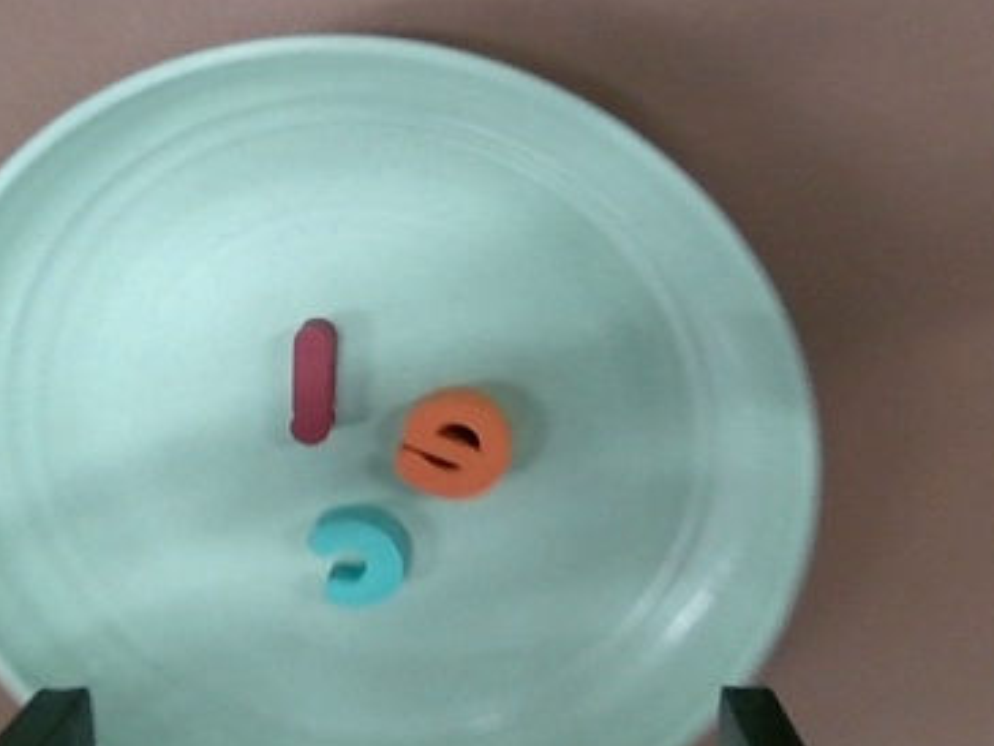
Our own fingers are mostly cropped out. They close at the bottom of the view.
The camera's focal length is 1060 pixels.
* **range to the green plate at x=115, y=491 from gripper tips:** 110 mm.
